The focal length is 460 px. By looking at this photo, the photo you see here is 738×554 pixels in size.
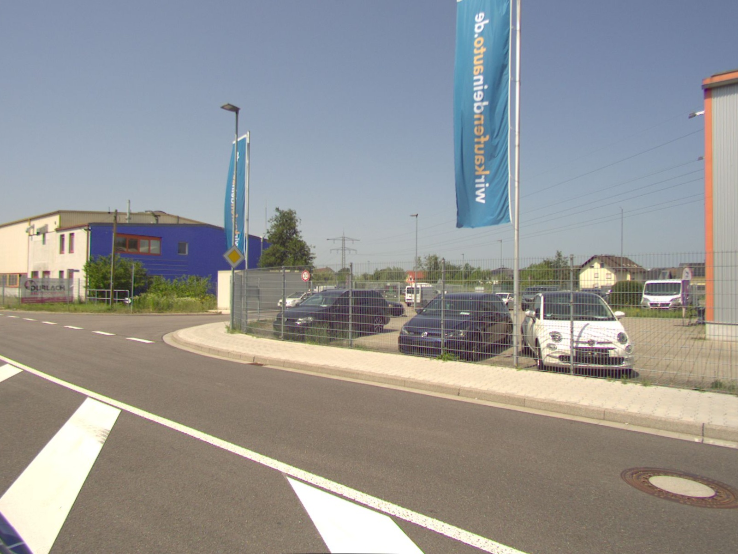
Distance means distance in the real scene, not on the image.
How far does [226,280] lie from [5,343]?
71.3ft

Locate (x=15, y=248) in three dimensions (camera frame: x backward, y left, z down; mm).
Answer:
(-48397, 38788, -3098)

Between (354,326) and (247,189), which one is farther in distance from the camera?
(247,189)

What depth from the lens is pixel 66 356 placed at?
10086mm

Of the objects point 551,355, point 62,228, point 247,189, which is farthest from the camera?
point 62,228

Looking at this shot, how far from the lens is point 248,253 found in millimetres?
18541

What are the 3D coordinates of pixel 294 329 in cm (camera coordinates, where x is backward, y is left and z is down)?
(-1267, 208, 141)

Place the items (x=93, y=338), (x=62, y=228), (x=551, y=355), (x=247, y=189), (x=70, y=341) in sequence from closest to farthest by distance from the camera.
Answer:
(x=551, y=355) → (x=70, y=341) → (x=93, y=338) → (x=247, y=189) → (x=62, y=228)

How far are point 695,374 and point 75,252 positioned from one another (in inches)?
1682

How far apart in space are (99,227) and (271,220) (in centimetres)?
1629

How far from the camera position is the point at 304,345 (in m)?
11.8

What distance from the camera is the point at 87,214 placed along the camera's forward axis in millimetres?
42685

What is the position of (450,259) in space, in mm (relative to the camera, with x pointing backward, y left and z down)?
(-9639, -1688, -355)

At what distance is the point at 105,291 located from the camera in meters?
34.8

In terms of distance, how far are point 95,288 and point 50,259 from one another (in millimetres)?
11501

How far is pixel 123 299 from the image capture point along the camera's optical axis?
35968 millimetres

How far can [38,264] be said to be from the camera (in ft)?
142

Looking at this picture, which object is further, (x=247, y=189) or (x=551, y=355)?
(x=247, y=189)

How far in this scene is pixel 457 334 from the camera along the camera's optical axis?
967 cm

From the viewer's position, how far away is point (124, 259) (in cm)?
3830

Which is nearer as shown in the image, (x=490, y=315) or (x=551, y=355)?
(x=551, y=355)

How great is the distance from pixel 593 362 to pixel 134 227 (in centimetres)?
3974

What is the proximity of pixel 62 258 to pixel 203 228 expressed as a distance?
12.5 meters
